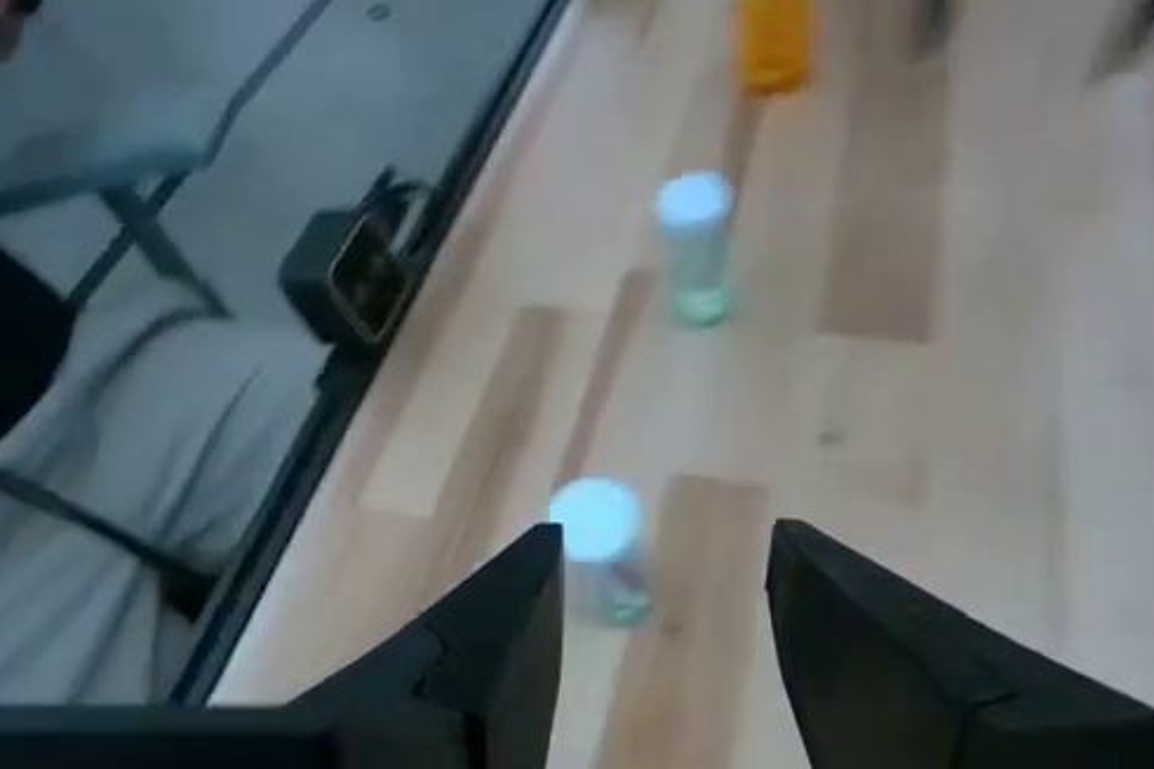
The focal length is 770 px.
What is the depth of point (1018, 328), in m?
0.297
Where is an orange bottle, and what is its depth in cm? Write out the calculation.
Pixel: (762, 48)
Endpoints: (741, 45), (809, 45)
Apparent size = 809 − 741 = 68 px
Actual size ≈ 3.4 cm
Depth = focal length × actual size / apparent size = 770 × 3.4 / 68 = 38.5 cm
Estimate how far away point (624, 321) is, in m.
0.334
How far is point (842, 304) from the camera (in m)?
0.318
